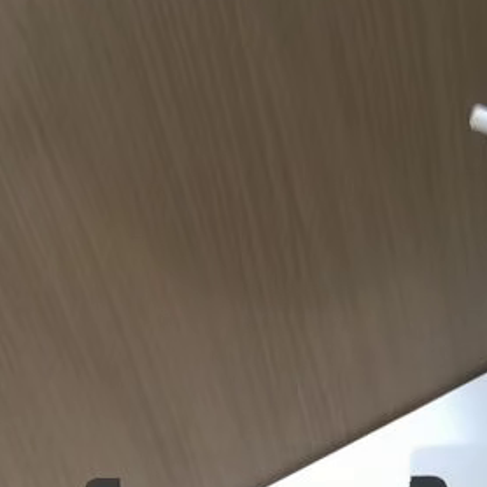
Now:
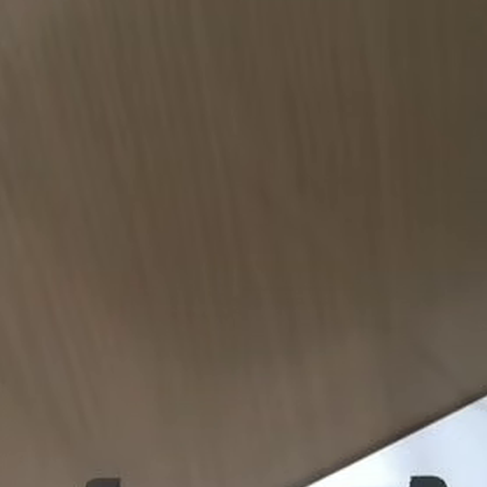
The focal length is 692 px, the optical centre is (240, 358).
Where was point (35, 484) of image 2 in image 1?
[88, 437]
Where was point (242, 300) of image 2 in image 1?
[291, 239]
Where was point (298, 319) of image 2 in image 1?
[352, 257]
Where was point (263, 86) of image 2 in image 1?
[302, 5]
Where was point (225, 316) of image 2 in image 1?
[273, 257]
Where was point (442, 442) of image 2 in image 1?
out of view
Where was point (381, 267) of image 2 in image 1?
[440, 197]
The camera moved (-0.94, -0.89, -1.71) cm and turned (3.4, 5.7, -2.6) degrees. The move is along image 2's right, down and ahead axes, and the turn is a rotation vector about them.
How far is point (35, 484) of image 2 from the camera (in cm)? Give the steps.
Same point in image 1: (88, 437)
Lens distortion: small
Without the rotation = (88, 437) rotated by (-3.4, -5.7, 2.6) degrees = (8, 473)
Disparity in x = 8 - 35 = -27 px
Pixels from centre = 8 - 240 = -232 px
Depth = (focal length · move right - pixels from centre · move ahead) / disparity = (692 · (-0.94) - (-232) · (-1.71)) / (-27) = (-650.48 - 396.72) / (-27) = -1047.2 / (-27) = 38.8 cm
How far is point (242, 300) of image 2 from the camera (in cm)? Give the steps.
Same point in image 1: (291, 239)
Lens distortion: small
Without the rotation = (291, 239) rotated by (-3.4, -5.7, 2.6) degrees = (226, 282)
Disparity in y = 282 - 300 = -18 px
Pixels from centre = 282 - 358 = -76 px
Depth = (focal length · move down - pixels from centre · move ahead) / disparity = (692 · (-0.89) - (-76) · (-1.71)) / (-18) = (-615.88 - 129.96) / (-18) = -745.84 / (-18) = 41.4 cm
